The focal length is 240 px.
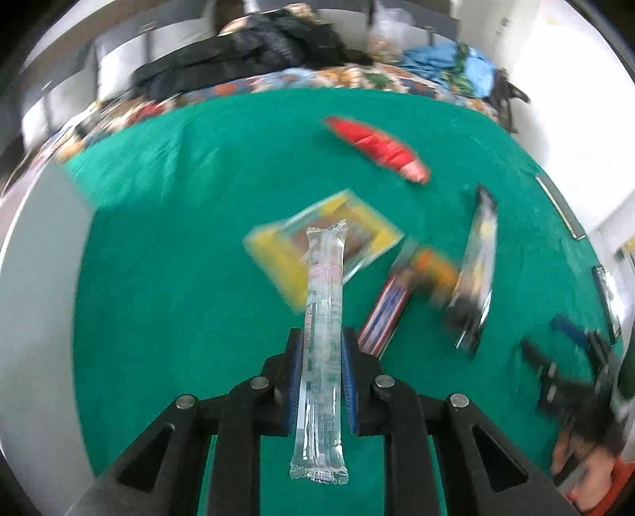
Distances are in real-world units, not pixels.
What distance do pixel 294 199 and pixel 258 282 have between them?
3.39 inches

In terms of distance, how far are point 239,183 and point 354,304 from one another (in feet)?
0.523

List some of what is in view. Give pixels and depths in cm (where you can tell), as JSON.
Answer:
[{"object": "orange packet", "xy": [434, 270], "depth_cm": 17.5}, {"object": "striped bar", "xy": [385, 313], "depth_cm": 15.8}, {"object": "red packet", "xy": [377, 146], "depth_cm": 23.6}, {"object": "long clear tube-shaped snack pack", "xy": [322, 317]}, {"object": "green cloth", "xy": [178, 278], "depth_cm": 17.1}, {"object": "yellow packet", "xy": [277, 258], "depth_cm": 18.7}]

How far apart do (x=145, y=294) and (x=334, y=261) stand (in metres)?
0.153

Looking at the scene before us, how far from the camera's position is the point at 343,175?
0.239m

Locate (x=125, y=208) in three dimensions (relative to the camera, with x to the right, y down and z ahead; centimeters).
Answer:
(-21.3, -6.9, 19.6)

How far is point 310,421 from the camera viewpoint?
3.57 inches

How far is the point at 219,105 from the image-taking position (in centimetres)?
30.0

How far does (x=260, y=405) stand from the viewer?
0.066 m

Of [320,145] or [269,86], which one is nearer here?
[320,145]

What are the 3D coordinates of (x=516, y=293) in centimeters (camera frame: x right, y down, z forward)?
(20.7, 2.2, 19.7)

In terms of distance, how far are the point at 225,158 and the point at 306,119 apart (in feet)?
0.425

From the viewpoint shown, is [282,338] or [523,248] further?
[523,248]

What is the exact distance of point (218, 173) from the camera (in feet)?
0.741

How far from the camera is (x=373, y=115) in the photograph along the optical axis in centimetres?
31.5

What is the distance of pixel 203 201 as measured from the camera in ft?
0.679

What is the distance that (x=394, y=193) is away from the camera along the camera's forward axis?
23.5 centimetres

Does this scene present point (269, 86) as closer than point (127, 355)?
No
